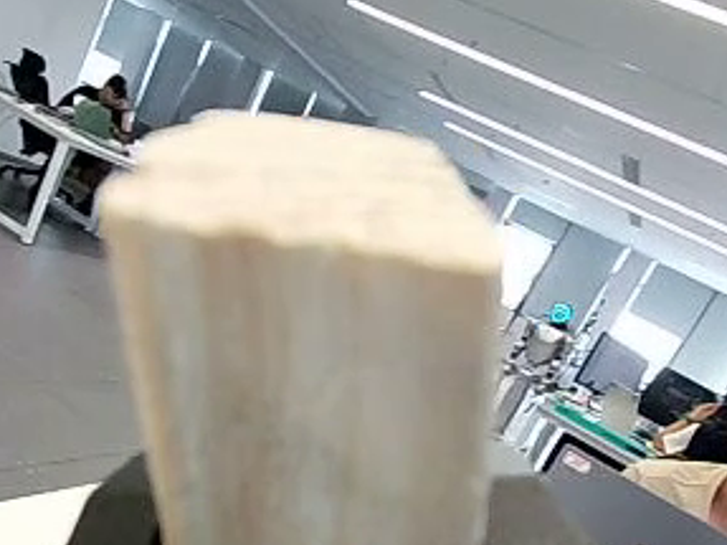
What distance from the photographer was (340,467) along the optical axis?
56 mm

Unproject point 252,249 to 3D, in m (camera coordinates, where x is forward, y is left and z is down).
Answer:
(0.055, 0.008, -0.001)

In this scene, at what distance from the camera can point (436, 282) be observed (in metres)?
0.055

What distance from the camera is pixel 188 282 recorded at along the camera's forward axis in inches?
2.16

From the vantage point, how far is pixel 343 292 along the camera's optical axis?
0.055m

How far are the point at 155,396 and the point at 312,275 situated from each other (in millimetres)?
15

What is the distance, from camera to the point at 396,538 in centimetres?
5.7

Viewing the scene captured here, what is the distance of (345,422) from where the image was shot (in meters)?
0.056

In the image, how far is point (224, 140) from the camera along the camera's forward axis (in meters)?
0.066

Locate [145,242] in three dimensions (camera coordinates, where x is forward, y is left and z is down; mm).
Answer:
(55, 15, -2)

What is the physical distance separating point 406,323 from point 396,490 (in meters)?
0.013

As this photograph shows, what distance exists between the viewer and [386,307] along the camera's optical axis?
0.055 meters

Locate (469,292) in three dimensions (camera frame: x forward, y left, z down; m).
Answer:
(0.055, -0.008, 0.001)

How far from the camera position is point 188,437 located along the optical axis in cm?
5.6
